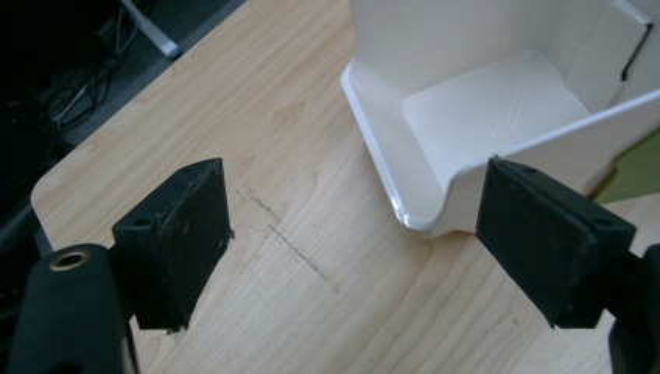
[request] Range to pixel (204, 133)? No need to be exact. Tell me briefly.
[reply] 33 cm.
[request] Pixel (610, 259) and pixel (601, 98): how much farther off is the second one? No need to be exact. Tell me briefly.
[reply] Estimated 15 cm.
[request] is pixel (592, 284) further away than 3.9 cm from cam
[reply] Yep
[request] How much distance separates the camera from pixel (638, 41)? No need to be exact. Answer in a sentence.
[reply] It's about 19 cm away.
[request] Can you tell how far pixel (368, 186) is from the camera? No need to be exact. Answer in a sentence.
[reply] It's 25 cm away.
